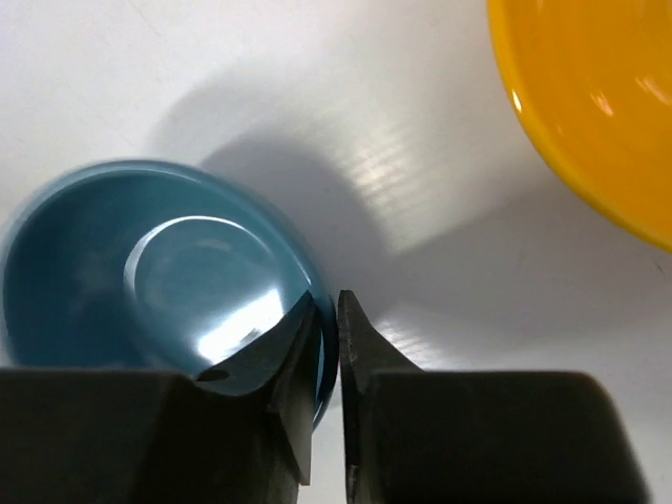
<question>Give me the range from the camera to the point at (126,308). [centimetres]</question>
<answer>Depth: 16.6 cm.</answer>
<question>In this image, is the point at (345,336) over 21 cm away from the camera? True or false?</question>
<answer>false</answer>
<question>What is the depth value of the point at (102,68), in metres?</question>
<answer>Roughly 0.170 m.</answer>
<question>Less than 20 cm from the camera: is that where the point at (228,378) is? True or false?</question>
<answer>true</answer>
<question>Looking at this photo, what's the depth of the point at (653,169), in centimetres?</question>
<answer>9.5 cm from the camera.</answer>
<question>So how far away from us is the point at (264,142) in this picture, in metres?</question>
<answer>0.155 m or so.</answer>
